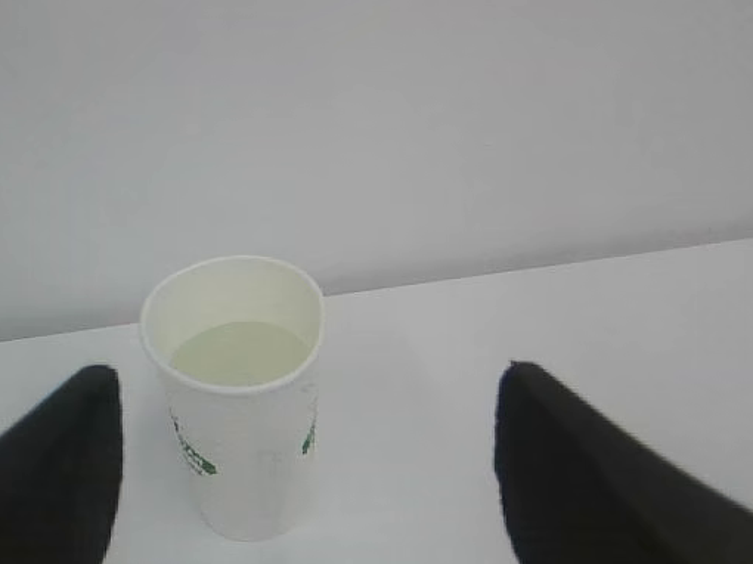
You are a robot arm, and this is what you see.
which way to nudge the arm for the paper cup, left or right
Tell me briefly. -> Relative to the end effector, the paper cup falls on the left.
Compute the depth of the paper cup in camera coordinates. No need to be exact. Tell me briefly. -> The estimated depth of the paper cup from the camera is 279 mm.
